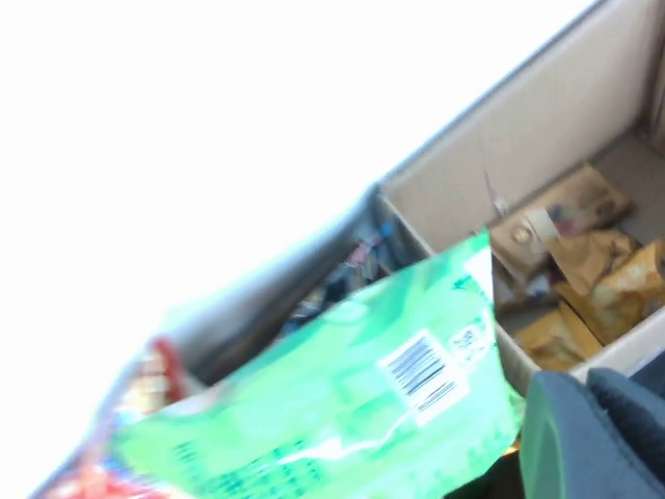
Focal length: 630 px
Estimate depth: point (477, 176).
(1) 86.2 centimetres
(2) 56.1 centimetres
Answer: (2) 56.1 centimetres
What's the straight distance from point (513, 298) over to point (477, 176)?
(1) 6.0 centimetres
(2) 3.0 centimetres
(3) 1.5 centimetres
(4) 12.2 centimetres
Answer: (4) 12.2 centimetres
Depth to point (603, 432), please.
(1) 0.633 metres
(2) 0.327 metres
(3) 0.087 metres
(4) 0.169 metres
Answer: (3) 0.087 metres
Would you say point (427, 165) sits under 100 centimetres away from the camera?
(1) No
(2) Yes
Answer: (2) Yes
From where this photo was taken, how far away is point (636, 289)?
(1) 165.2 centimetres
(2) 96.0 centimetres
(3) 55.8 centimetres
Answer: (3) 55.8 centimetres
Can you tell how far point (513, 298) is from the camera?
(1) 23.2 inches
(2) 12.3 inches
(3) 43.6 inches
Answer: (1) 23.2 inches
